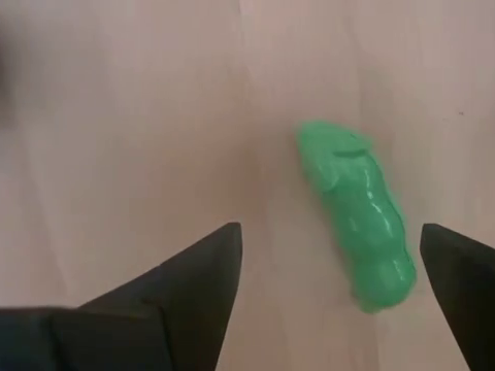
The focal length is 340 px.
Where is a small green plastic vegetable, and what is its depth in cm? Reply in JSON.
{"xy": [340, 164], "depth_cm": 12.4}
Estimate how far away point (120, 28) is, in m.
0.126
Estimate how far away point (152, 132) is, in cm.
13.4
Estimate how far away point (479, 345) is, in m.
0.072
